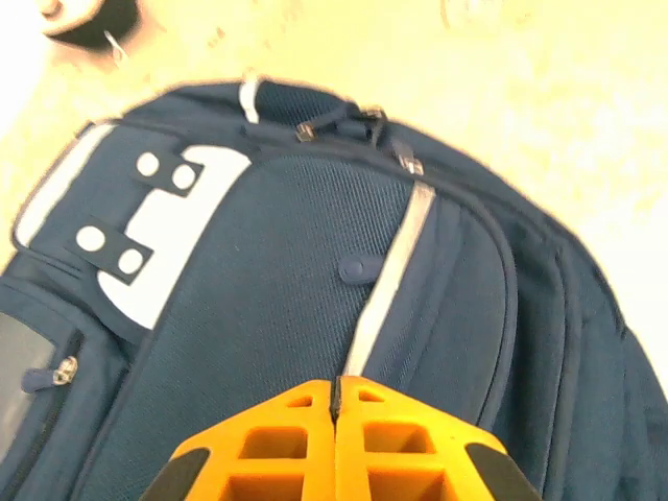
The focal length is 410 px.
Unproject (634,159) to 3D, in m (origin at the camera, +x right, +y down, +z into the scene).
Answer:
(0.194, -0.058, 0.258)

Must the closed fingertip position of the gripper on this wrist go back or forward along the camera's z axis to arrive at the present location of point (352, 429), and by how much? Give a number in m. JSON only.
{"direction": "back", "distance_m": 0.026}

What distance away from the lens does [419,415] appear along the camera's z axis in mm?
71

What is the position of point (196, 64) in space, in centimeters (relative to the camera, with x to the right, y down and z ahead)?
(-14.6, -20.3, 44.3)

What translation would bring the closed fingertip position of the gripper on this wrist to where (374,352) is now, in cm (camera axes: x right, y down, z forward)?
(1.6, 0.6, 7.0)

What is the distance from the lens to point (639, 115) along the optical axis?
0.27 meters

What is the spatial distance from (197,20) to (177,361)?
43.4cm

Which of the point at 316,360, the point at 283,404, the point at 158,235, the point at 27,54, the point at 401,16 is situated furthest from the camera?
the point at 27,54

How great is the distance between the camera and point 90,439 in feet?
0.71

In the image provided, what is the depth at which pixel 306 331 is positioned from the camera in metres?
0.18

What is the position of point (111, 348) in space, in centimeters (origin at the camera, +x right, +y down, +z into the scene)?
(-12.5, 5.6, 23.2)

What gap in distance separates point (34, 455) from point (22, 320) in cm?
8.9

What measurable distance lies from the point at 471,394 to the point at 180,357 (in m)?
0.13

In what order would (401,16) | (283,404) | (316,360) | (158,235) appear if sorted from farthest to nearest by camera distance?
(401,16), (158,235), (316,360), (283,404)

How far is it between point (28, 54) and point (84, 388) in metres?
0.55

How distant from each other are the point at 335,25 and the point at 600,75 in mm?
236

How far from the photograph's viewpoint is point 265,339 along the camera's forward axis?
0.18 m

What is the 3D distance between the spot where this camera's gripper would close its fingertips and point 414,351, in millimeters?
83

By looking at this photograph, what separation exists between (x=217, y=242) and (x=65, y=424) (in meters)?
0.14

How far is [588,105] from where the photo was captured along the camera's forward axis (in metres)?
0.28

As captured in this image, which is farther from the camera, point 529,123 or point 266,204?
point 529,123

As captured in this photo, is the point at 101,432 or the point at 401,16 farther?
the point at 401,16

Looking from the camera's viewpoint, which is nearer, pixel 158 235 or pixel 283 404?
pixel 283 404

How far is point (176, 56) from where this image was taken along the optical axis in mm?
460

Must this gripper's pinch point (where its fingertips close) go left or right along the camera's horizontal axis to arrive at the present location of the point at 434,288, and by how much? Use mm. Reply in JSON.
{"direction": "right", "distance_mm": 43}

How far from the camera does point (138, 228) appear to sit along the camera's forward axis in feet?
0.80

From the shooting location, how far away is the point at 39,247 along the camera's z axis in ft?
0.91
